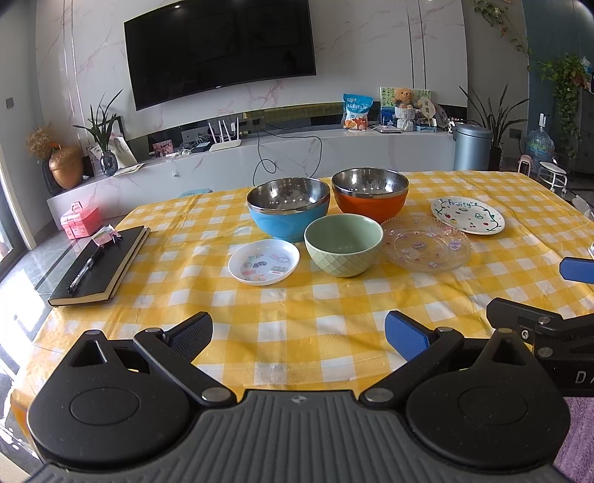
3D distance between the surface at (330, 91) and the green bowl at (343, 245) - 1605 mm.
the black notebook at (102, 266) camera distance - 383 mm.
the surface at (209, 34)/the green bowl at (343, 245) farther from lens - The surface at (209, 34).
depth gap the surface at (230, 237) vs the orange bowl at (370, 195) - 73 mm.
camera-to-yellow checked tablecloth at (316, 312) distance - 302 mm.
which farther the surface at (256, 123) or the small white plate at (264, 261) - The surface at (256, 123).
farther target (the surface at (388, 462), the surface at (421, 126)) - The surface at (421, 126).
